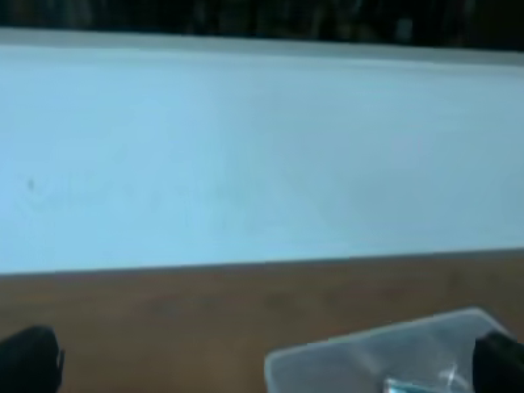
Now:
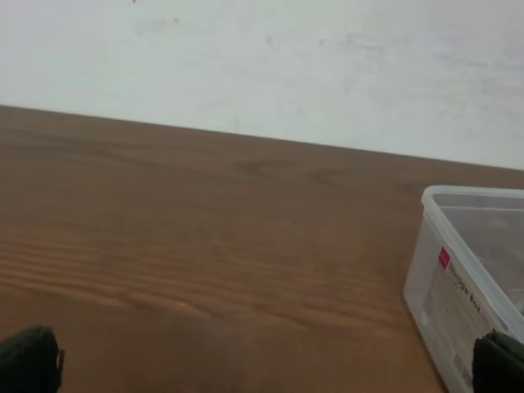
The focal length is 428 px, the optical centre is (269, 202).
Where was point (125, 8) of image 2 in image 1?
[25, 196]
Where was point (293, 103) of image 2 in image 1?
[180, 242]
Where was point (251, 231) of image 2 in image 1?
[156, 383]
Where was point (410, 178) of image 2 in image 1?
[279, 290]
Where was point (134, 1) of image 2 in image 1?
[32, 190]
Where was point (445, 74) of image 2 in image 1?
[294, 207]
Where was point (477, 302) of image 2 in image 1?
out of view
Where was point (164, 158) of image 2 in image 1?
[78, 315]
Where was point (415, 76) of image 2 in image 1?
[272, 211]
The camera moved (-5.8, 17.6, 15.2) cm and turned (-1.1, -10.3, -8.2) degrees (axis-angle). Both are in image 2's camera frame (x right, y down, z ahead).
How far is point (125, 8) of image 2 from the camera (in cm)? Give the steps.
Match in image 1: (25, 196)
Lens distortion: small
Without the rotation = (25, 196) rotated by (1.1, 10.3, 8.2) degrees = (122, 162)
Disparity in y = 162 − 8 = 154 px
Pixels from centre = 162 − 202 = -40 px
Depth = (focal length × move down − pixels from centre × move ahead) ÷ disparity = (428 × 17.6 − (-40) × 15.2) ÷ 154 = (7532.8 − (-608)) ÷ 154 = 8140.8 ÷ 154 = 52.9 cm
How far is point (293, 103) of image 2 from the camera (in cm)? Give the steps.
Match in image 1: (180, 242)
Lens distortion: small
Without the rotation = (180, 242) rotated by (1.1, 10.3, 8.2) degrees = (254, 226)
Disparity in y = 226 − 103 = 123 px
Pixels from centre = 226 − 202 = 24 px
Depth = (focal length × move down − pixels from centre × move ahead) ÷ disparity = (428 × 17.6 − 24 × 15.2) ÷ 123 = (7532.8 − 364.8) ÷ 123 = 7168 ÷ 123 = 58.3 cm
